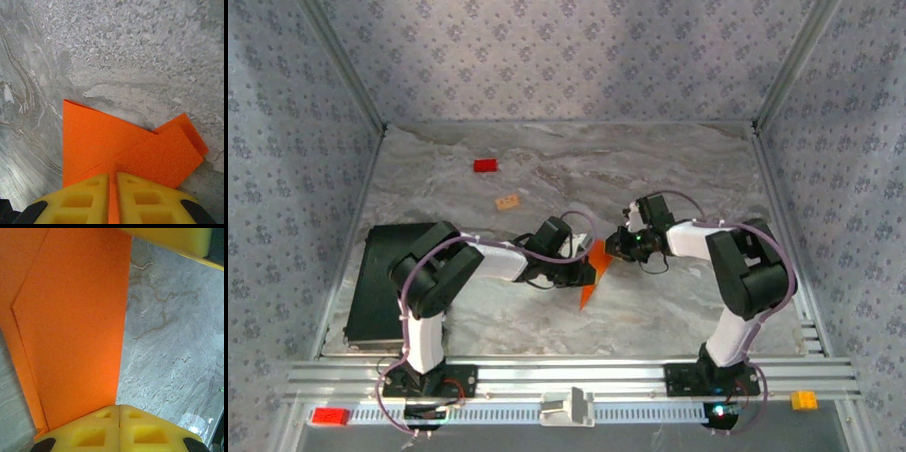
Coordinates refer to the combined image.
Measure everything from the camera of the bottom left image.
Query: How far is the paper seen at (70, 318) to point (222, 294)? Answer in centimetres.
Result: 19.1 cm
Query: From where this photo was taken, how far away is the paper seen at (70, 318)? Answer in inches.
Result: 2.7 in
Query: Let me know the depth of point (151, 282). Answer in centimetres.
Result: 10.7 cm
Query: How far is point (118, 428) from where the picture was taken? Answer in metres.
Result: 0.069 m
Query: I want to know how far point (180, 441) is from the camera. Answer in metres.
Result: 0.060 m
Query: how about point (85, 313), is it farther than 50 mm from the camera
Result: Yes
